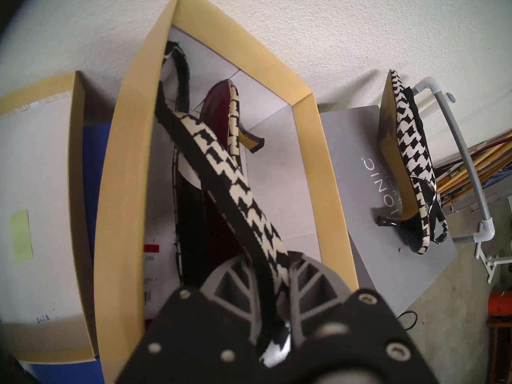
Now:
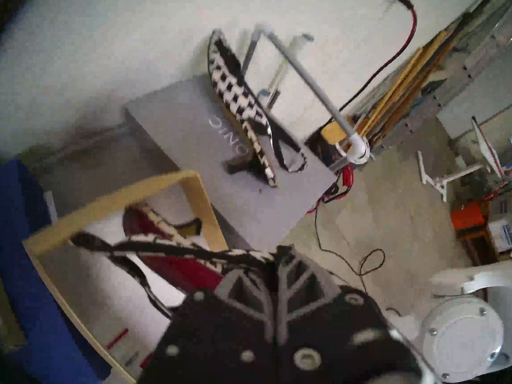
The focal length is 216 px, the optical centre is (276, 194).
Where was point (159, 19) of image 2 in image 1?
[349, 42]
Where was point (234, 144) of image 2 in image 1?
[382, 193]
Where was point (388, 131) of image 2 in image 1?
[462, 195]
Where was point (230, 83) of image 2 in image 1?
[415, 139]
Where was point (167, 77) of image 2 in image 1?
[317, 96]
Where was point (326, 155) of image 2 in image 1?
hidden
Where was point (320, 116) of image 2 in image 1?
hidden
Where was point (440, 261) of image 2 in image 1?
[464, 341]
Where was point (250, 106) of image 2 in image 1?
[427, 169]
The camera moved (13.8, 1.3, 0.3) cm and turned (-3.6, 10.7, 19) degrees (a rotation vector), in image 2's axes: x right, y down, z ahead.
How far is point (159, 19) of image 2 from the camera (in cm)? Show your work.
Same point in image 1: (349, 42)
Lens distortion: too large to triangulate
Depth ≈ 25.6 cm
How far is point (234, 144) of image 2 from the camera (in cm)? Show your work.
Same point in image 1: (382, 193)
Lens distortion: small
With the camera's turn undone = (382, 193) rotated by (3.6, -10.7, -19) degrees = (329, 154)
Disparity in x = 329 - 234 = 95 px
Pixels from centre = 329 - 276 = 53 px
Depth = (focal length × move right - pixels from centre × move ahead) / disparity = (216 × 13.8 - 53 × 0.3) / 95 = (2980.8 - 15.9) / 95 = 2964.9 / 95 = 31.2 cm
